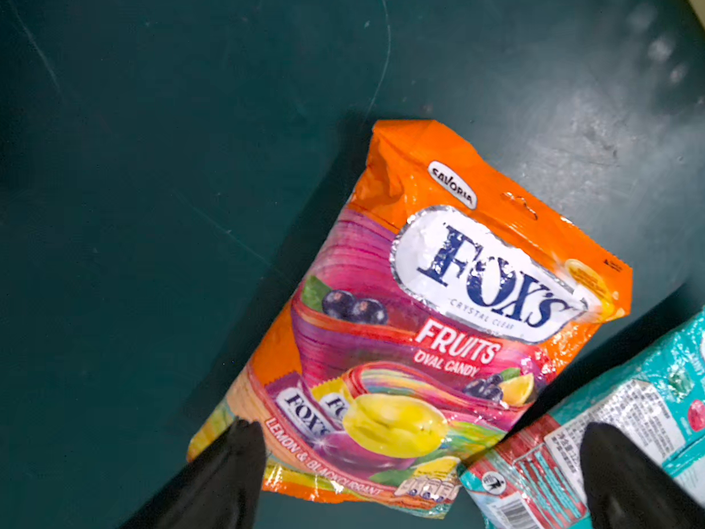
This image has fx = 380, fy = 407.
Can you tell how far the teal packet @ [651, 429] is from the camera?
about 6.8in

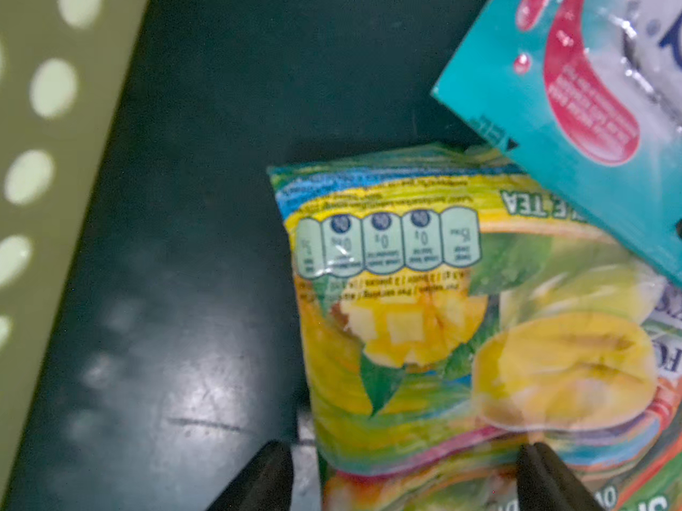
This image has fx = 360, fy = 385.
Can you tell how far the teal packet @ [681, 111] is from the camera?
about 2.7in

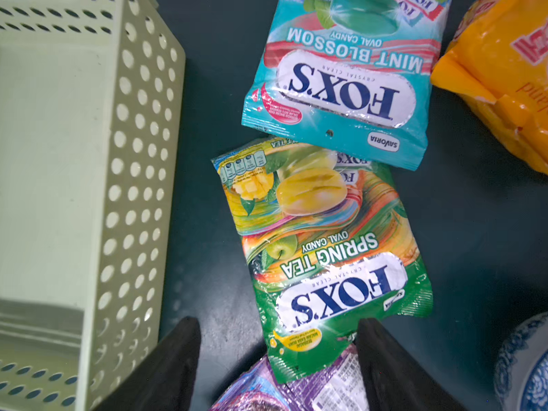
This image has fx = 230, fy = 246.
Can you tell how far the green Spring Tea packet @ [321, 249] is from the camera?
about 7.2in

